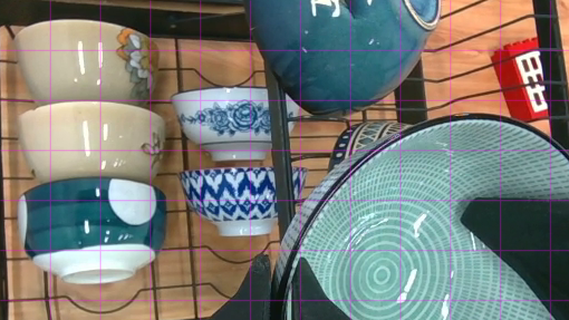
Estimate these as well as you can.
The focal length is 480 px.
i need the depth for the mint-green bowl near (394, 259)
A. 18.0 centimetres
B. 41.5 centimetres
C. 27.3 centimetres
A. 18.0 centimetres

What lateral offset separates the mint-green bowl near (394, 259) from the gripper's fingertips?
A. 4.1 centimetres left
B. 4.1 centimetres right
B. 4.1 centimetres right

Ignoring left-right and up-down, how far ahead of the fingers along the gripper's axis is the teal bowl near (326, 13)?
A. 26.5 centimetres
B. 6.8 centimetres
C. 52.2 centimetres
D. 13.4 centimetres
D. 13.4 centimetres

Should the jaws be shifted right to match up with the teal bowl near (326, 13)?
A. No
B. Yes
B. Yes

